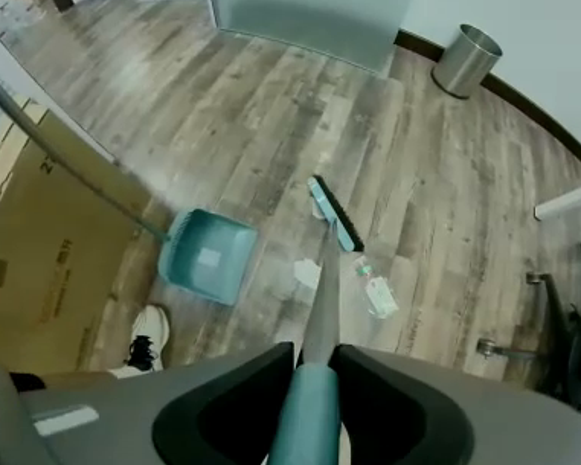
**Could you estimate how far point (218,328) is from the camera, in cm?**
63.4 cm

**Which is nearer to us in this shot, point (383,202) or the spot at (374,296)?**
the spot at (374,296)

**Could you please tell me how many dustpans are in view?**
One dustpan

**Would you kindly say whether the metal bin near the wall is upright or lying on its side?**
The metal bin is standing upright.

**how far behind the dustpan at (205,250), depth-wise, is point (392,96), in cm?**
17.2 cm

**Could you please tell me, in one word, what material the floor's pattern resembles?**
Wood

